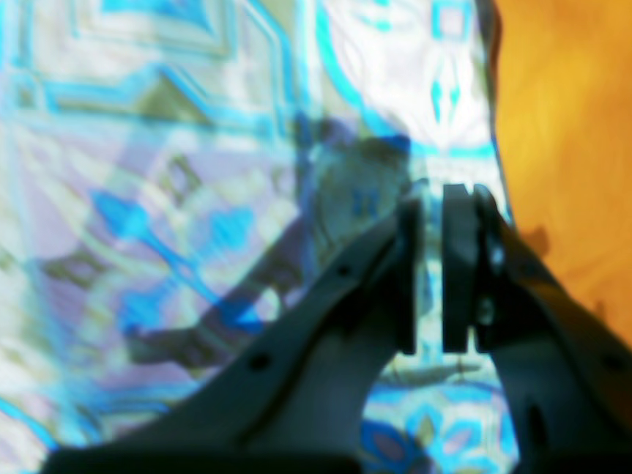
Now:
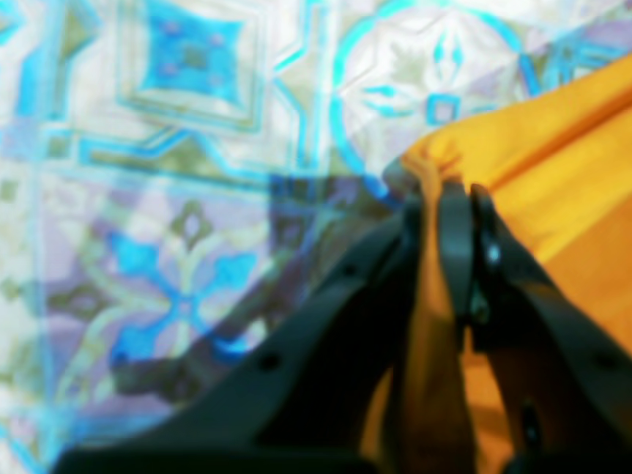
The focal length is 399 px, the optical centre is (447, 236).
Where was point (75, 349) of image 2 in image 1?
[80, 318]
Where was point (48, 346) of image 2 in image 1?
[52, 316]
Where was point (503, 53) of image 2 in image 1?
out of view
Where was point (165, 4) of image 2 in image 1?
out of view
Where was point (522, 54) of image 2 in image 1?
out of view
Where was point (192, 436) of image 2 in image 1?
on the gripper
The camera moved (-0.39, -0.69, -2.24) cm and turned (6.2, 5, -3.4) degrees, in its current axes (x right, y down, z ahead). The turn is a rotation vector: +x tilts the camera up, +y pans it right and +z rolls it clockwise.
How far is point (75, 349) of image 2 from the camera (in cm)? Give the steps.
Same point in image 1: (80, 318)
Lens distortion: too large to triangulate
Estimated depth: about 14.1 cm
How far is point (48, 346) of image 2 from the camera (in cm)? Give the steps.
Same point in image 1: (52, 316)
Lens distortion: too large to triangulate
Estimated depth: about 13.9 cm
